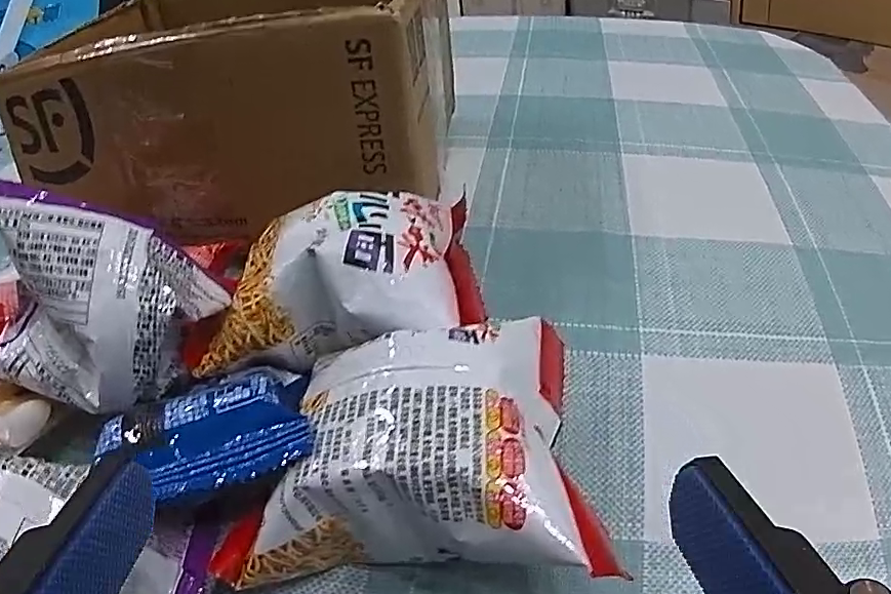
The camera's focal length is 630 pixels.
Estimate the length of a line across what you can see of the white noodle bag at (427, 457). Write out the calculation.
True span ≈ 5.7 cm
Endpoints: (423, 332), (431, 562)
Span in the image = √((431 - 423)² + (562 - 332)²) = 230 px
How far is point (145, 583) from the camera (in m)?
0.136
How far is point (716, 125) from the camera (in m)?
0.335
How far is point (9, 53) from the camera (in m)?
0.510
